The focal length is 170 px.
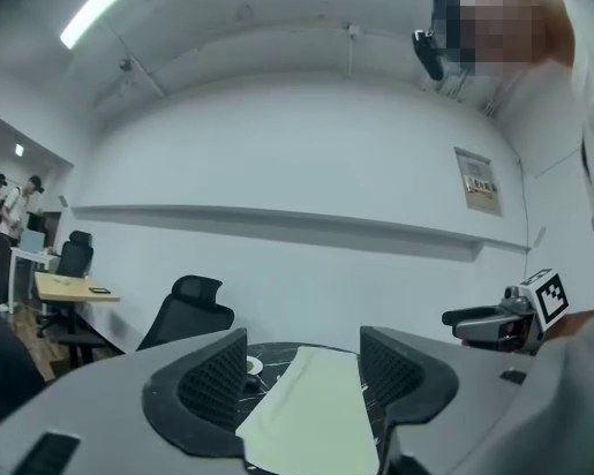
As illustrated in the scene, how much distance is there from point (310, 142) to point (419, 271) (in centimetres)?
113.6

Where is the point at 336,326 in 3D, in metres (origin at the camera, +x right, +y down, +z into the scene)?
(0.243, 0.556, 0.986)

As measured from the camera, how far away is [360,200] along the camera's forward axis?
0.99 meters

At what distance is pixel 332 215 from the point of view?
0.99 metres

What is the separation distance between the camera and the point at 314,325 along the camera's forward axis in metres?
1.01

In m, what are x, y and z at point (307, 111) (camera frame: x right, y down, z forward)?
(0.075, -0.999, 1.213)

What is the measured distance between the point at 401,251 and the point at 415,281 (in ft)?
0.71

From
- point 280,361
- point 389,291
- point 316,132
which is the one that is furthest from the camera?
point 316,132

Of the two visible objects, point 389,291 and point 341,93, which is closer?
point 389,291

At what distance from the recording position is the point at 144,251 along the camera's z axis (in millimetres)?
1300

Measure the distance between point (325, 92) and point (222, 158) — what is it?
1.03 meters

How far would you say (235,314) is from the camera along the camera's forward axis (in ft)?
3.59

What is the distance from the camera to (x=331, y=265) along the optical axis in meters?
1.06

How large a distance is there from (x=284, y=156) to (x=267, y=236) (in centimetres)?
56.3

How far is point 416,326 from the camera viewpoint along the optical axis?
90.4 cm

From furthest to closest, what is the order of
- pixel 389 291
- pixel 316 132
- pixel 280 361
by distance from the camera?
pixel 316 132 > pixel 389 291 > pixel 280 361

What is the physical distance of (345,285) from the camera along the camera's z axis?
40.52 inches

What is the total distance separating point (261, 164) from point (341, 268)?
0.88m

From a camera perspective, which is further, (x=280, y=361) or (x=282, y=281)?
(x=282, y=281)

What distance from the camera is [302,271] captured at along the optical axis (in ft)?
3.56

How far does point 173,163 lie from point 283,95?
1119mm

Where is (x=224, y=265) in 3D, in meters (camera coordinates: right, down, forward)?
(-0.514, 0.196, 1.171)

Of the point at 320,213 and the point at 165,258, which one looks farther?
the point at 165,258
